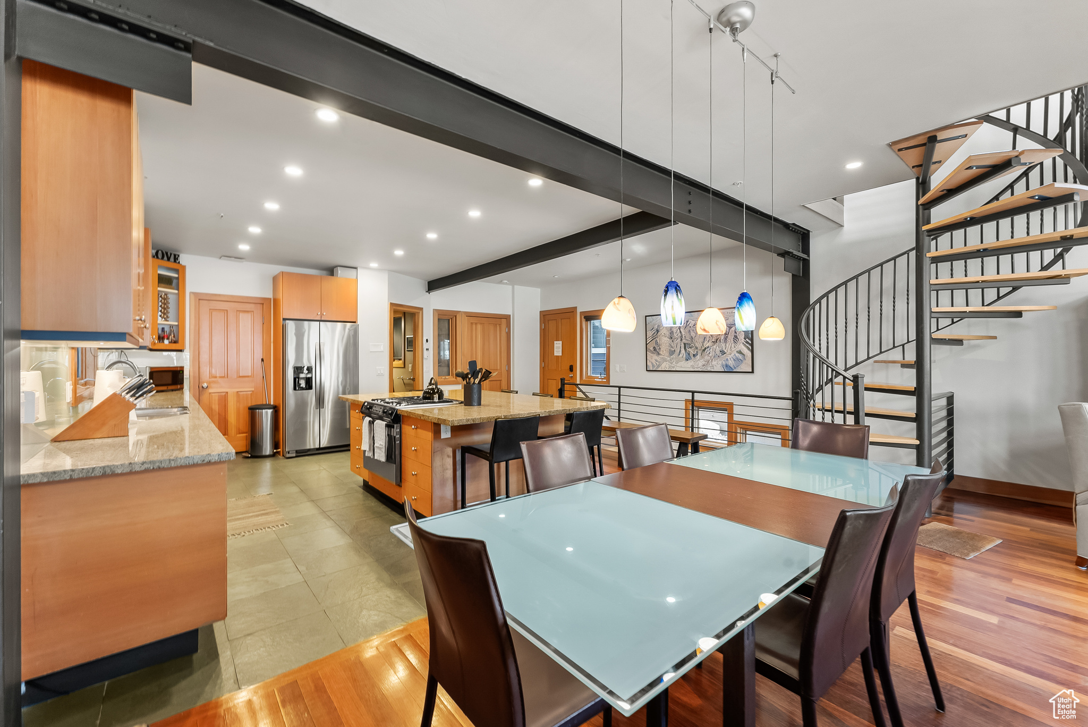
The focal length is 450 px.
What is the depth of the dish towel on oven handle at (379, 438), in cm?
368.9
